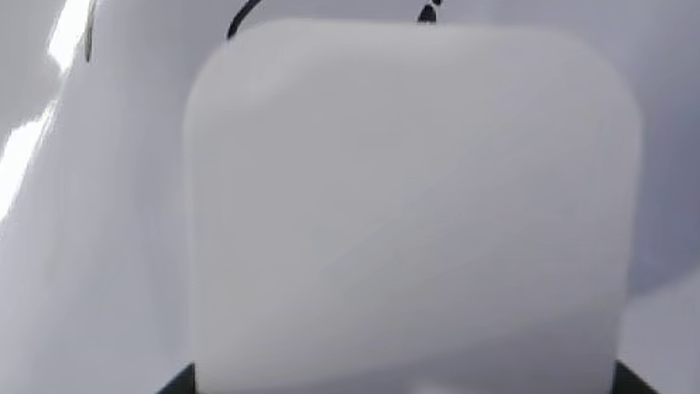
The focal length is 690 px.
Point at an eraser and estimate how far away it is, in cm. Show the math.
Location: (409, 267)
Edge pixels: (192, 319), (620, 319)
Size in pixels = 620 - 192 = 428 px
Actual size ≈ 6.5 cm
Depth = focal length × actual size / size in pixels = 690 × 6.5 / 428 = 10.5 cm
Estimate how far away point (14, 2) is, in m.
0.24
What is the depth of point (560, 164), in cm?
10.2
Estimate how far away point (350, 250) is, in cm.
10.4
